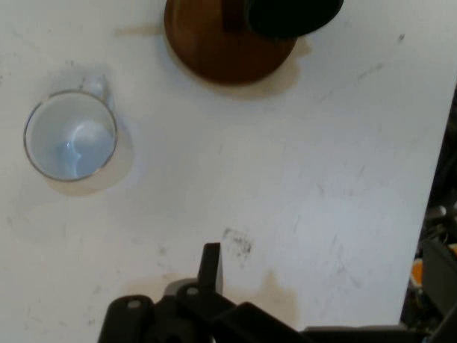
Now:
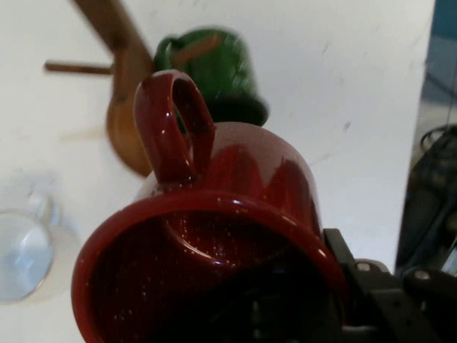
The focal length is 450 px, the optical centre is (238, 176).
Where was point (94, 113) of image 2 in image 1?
[148, 11]
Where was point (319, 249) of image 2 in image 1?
moved
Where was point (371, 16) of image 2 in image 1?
out of view
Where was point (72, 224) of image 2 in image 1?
[125, 118]
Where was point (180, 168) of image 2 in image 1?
moved
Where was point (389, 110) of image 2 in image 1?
[442, 27]
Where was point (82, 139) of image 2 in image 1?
[136, 35]
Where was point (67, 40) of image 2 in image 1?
out of view
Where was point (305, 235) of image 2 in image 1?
moved
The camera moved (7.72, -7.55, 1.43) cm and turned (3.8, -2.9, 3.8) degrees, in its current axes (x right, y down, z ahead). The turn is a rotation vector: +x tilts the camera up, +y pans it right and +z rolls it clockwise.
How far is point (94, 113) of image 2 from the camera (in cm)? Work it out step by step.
Match in image 1: (148, 11)
Lens distortion: small
With the camera's turn undone = (148, 11) rotated by (-3.8, 2.9, -3.8) degrees = (164, 51)
Disparity in x = 164 − 94 = 70 px
Pixels from centre = 164 − 238 = -74 px
Depth = (focal length × move right − pixels from centre × move ahead) ÷ disparity = (450 × 7.72 − (-74) × 1.43) ÷ 70 = (3474 − (-105.82)) ÷ 70 = 3579.82 ÷ 70 = 51.1 cm
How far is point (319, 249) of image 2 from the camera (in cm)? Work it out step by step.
Match in image 1: it moved, so can't triangulate
Depth by eye ≈ 12.6 cm
